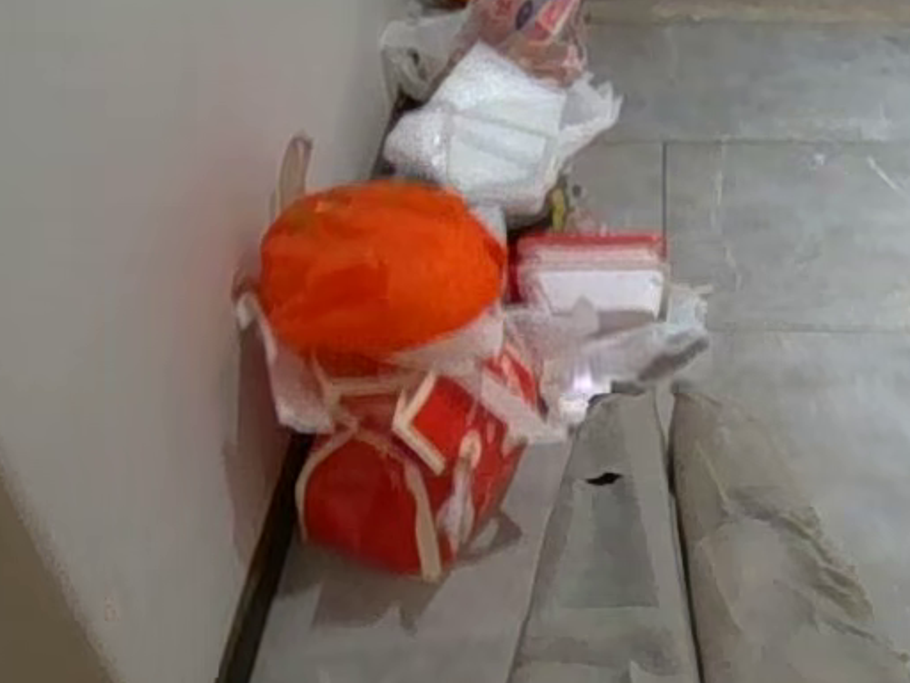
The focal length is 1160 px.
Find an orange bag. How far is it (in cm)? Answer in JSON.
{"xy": [383, 262], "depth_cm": 89.6}
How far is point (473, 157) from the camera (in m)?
1.357
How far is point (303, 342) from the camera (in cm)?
90.1
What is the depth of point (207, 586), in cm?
93.9
